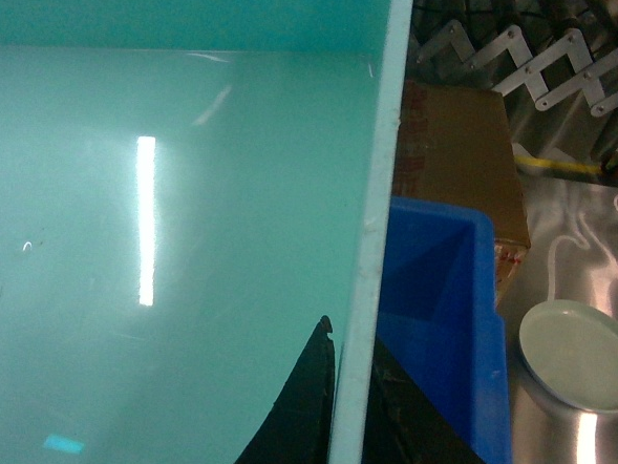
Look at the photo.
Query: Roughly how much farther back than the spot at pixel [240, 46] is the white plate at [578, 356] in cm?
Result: Around 48.2 cm.
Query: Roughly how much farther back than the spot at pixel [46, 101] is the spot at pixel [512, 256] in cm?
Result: Around 39.6 cm.
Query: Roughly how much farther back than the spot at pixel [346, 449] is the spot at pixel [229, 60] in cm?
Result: Around 12.2 cm.
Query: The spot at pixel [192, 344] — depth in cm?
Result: Around 15.9 cm.
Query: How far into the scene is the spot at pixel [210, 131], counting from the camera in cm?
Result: Around 18.1 cm.
